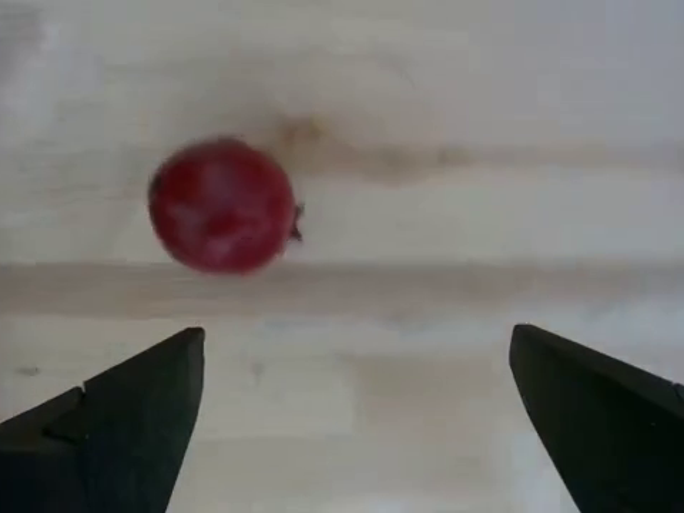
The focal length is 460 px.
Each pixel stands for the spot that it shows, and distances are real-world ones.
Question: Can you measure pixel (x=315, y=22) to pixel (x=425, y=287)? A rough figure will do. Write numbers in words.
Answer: Twelve centimetres

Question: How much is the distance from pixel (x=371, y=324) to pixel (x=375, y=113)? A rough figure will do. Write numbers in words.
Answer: Nine centimetres

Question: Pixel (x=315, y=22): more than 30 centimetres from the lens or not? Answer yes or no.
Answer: No

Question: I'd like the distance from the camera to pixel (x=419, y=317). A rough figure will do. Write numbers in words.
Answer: Twenty-two centimetres

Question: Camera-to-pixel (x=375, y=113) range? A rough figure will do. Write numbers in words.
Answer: Eighteen centimetres

